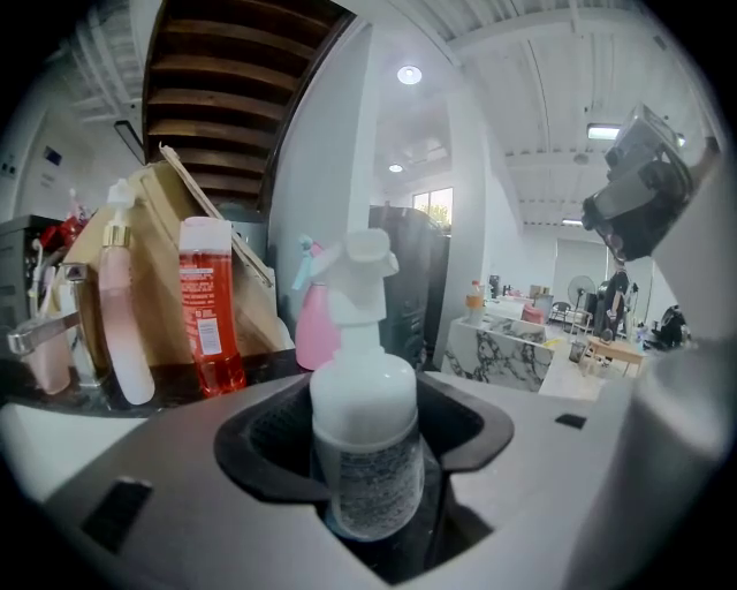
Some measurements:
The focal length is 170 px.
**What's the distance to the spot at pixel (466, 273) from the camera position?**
1.08 metres

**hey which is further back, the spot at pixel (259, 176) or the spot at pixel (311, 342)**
the spot at pixel (259, 176)

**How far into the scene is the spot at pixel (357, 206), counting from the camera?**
0.61 metres

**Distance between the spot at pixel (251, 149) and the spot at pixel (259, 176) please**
0.34 metres

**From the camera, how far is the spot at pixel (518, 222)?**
3.22 metres

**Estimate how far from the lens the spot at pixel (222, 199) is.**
1.58 metres

